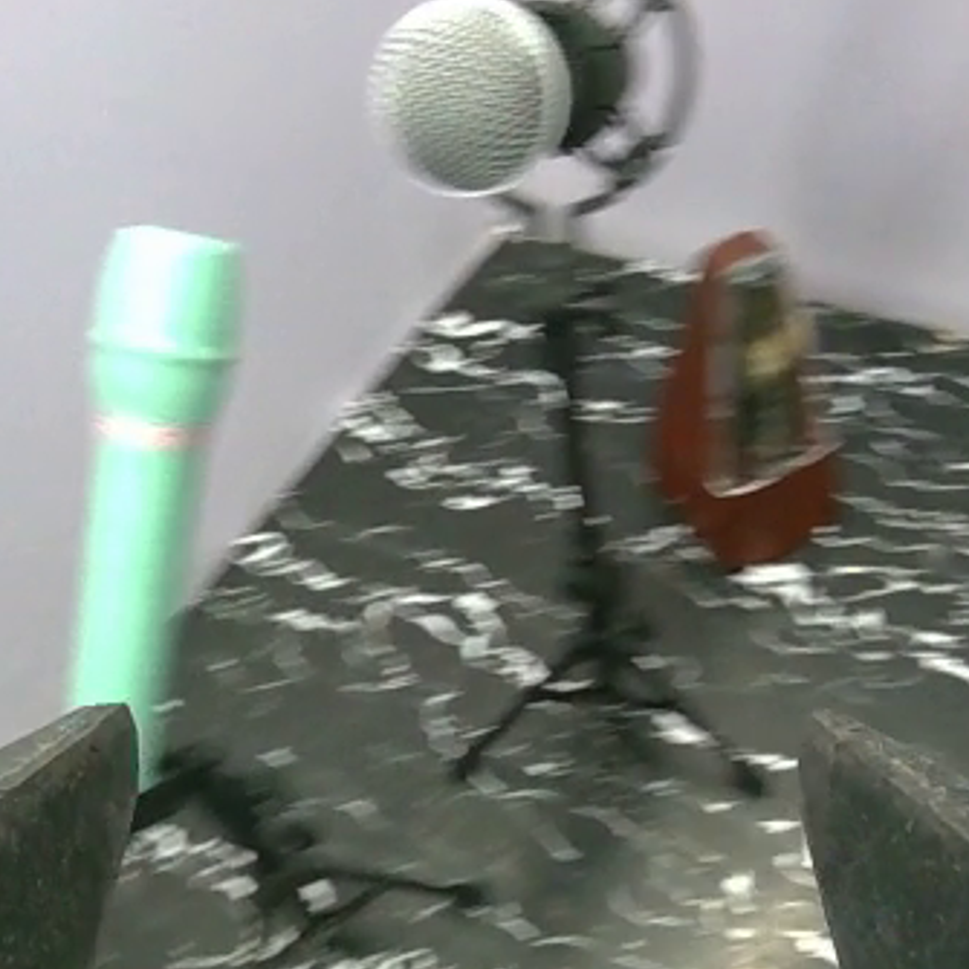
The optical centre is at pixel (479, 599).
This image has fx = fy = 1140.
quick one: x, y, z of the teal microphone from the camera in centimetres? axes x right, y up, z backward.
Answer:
-10.0, 9.7, -36.6
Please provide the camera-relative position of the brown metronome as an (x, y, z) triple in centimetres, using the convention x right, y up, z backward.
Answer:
16.1, 9.3, -67.9
